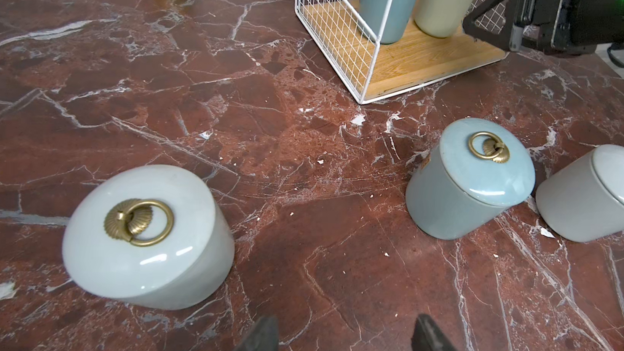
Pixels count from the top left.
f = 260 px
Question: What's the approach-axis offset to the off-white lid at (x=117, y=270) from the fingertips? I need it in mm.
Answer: 34 mm.

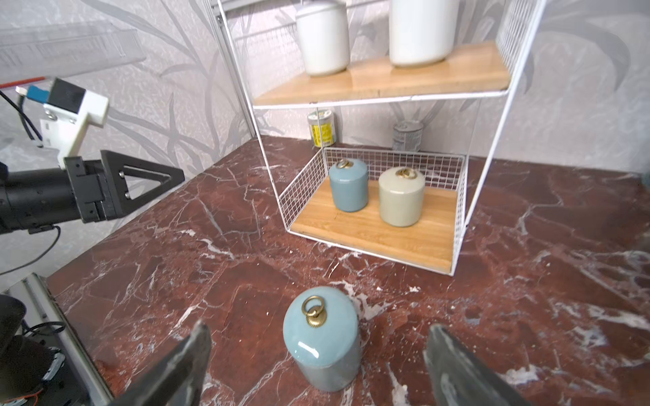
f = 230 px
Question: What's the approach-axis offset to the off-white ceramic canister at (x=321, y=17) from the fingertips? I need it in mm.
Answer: 323 mm.

